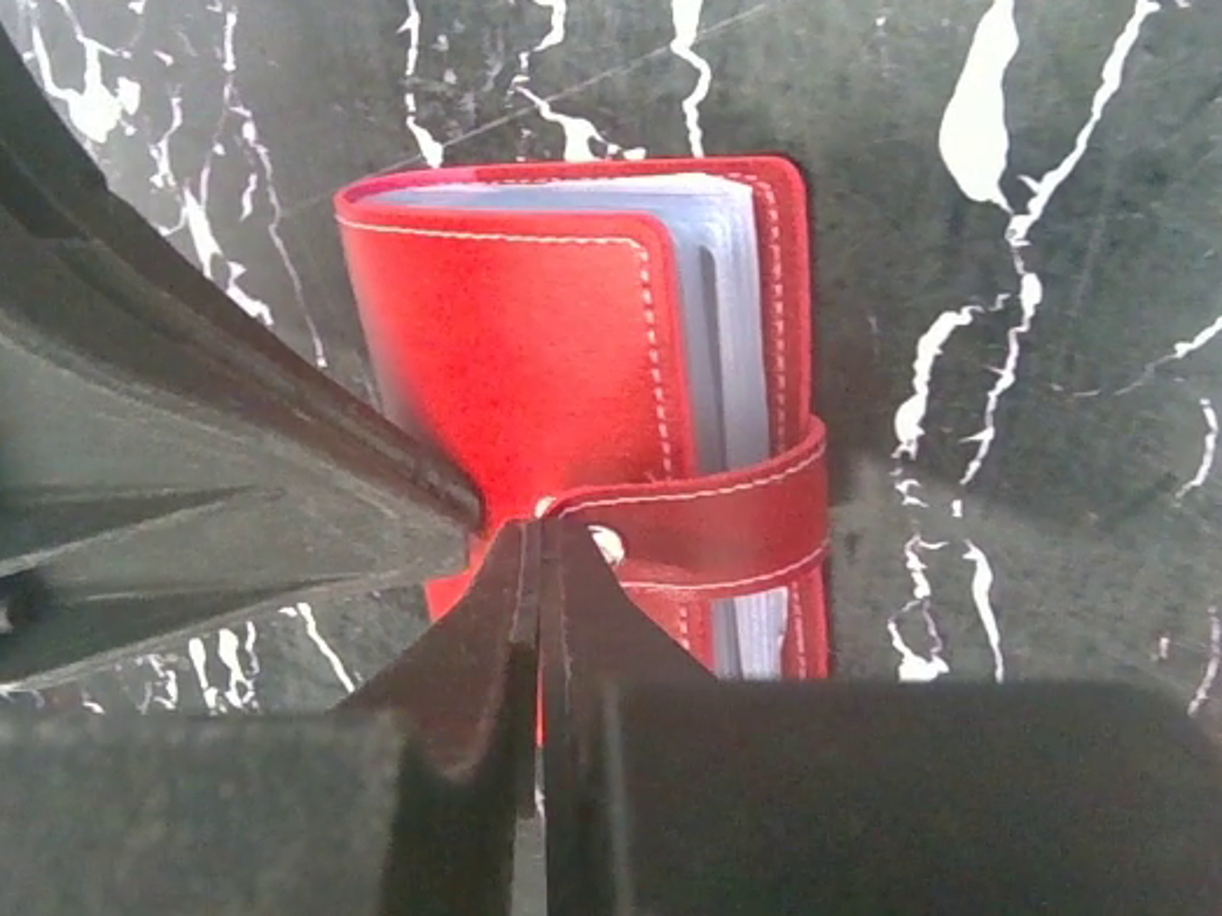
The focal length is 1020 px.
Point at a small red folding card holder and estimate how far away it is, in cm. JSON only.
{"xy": [517, 304], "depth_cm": 15.0}
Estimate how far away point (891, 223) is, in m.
0.147
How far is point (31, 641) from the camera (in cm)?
15.6
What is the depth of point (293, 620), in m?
0.269
